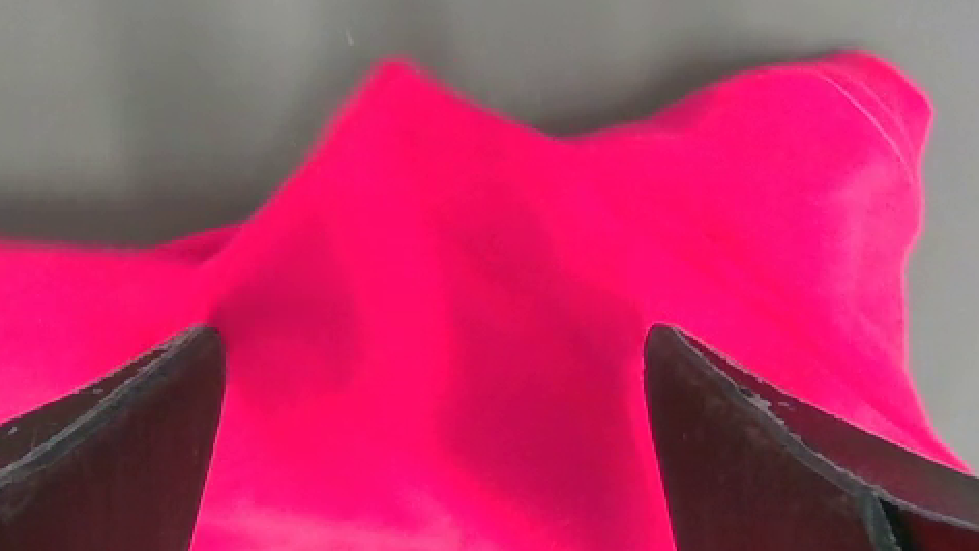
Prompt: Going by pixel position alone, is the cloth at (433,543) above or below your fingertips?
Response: Below.

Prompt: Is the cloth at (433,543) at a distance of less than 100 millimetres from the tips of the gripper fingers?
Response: Yes.

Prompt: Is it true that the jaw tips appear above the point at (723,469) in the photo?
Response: Yes.

